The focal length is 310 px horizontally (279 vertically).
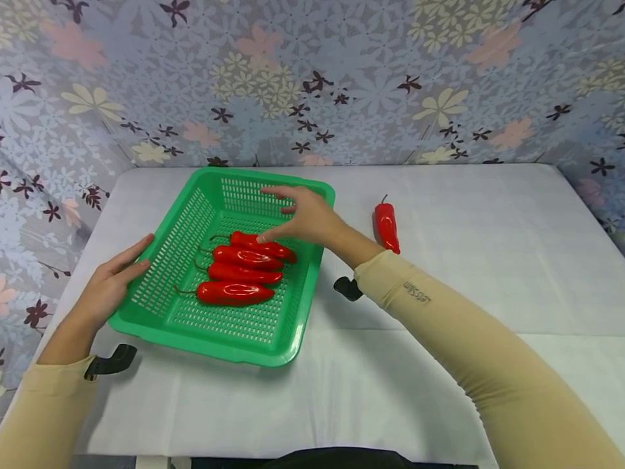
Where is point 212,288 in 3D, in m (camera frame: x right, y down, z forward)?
(-0.162, 0.098, 0.498)

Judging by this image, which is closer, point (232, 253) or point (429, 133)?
point (232, 253)

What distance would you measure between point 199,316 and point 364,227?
361mm

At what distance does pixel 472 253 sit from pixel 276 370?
1.372 ft

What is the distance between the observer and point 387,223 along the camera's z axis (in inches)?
23.76

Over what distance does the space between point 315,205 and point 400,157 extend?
392mm

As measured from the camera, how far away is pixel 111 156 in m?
0.669

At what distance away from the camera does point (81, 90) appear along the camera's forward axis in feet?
1.671

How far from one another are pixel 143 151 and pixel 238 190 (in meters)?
0.273

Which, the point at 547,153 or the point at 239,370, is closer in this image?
the point at 239,370

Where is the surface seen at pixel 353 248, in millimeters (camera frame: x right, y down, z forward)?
(48, 18, 384)

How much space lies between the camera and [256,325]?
511 millimetres

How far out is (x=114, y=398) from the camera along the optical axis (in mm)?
432

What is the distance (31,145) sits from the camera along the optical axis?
51.7cm

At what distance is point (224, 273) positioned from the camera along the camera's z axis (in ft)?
1.696

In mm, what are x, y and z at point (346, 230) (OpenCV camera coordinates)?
(42, -5, 402)

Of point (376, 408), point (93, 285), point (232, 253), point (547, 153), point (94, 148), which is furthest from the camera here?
point (547, 153)

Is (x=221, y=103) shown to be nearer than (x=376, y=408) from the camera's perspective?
No

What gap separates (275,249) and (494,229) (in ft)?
1.431

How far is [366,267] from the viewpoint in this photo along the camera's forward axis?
36.4 centimetres

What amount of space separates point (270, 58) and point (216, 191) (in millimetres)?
272

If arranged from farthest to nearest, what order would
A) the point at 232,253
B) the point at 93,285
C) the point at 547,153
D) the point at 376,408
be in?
1. the point at 547,153
2. the point at 232,253
3. the point at 376,408
4. the point at 93,285

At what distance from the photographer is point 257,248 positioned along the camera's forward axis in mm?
555
